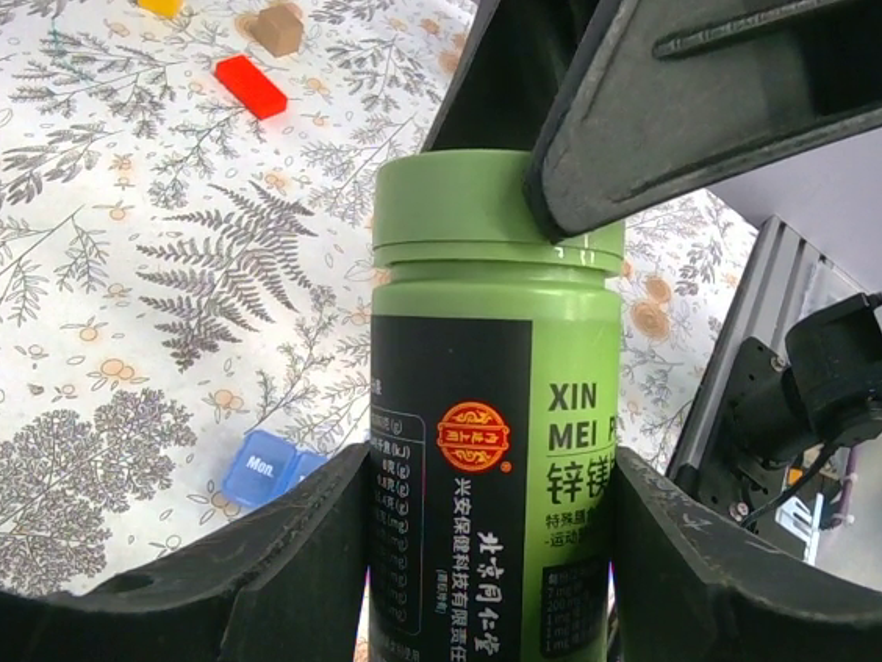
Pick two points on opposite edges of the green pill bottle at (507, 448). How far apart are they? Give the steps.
Physical span: about 4.5 cm
Edges: (373, 445), (613, 451)
Apparent span = sqrt((613 - 373)^2 + (451 - 445)^2) = 240 px
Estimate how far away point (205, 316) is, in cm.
40.8
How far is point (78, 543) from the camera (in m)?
0.323
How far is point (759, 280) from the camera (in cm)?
67.9
